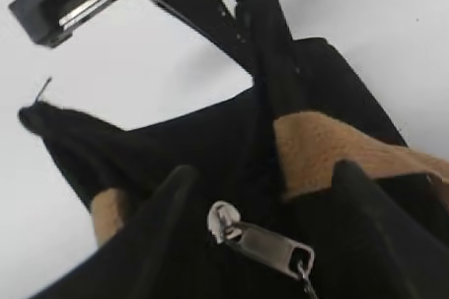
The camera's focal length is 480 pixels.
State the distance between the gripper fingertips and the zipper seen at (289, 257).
Approx. 1.4 cm.
